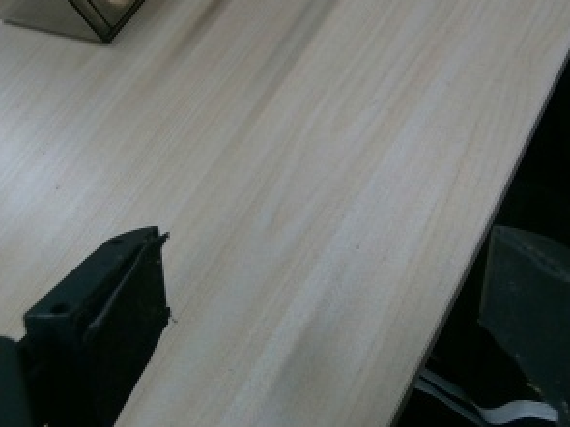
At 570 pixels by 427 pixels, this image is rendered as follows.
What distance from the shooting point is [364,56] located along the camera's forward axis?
183mm

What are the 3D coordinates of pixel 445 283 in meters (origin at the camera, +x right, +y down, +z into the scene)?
(0.051, 0.022, 0.132)

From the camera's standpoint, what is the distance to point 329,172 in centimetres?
16.3

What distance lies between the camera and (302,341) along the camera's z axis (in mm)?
138

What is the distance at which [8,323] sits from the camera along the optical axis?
18.1 centimetres

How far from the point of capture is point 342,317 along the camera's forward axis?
0.137 m

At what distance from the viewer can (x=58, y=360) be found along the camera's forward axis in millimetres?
65

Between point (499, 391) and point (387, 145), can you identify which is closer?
point (387, 145)

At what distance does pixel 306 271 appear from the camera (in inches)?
5.85

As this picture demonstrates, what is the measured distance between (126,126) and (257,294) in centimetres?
12.0

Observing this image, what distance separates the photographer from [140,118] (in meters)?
0.213

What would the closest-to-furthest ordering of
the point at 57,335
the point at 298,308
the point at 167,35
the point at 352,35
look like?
the point at 57,335 < the point at 298,308 < the point at 352,35 < the point at 167,35

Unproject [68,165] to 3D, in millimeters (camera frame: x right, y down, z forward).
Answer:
(-110, -25, 215)

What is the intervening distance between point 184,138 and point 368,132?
3.36 inches

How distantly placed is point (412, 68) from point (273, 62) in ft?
0.215

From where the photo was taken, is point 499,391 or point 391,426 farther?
point 499,391

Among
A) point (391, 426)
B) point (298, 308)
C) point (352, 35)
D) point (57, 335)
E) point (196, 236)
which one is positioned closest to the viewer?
point (57, 335)

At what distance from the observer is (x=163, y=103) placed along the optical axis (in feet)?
0.697

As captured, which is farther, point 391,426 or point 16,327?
point 16,327

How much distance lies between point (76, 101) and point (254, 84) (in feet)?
0.362

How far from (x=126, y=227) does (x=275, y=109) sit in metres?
0.084

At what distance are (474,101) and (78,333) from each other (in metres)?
0.150

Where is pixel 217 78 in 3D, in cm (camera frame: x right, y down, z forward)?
(-3.3, -6.7, 20.8)
